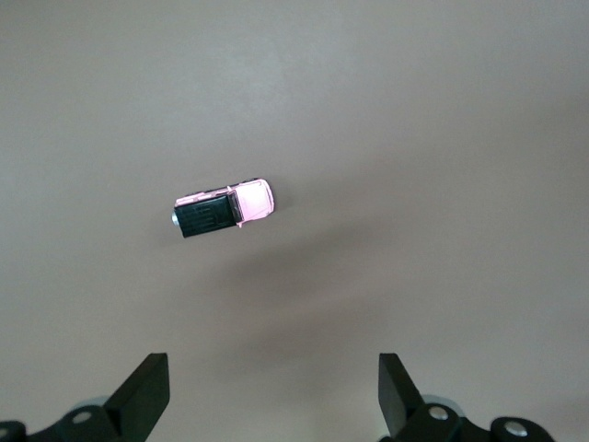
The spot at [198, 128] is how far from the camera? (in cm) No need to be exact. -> 47cm
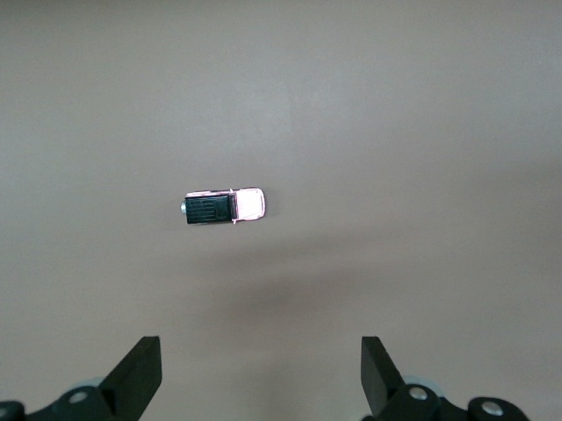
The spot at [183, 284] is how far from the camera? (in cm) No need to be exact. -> 59cm
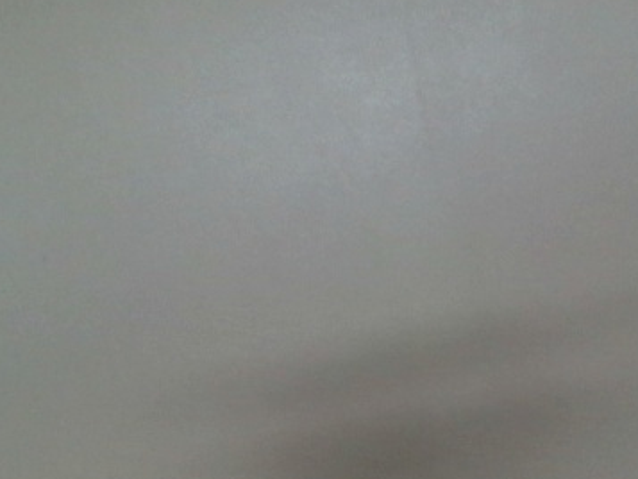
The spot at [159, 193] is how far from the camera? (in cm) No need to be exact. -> 56cm
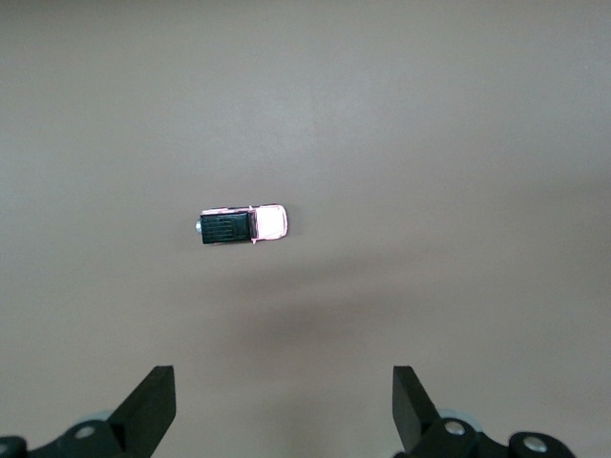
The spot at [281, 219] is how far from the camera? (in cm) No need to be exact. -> 55cm
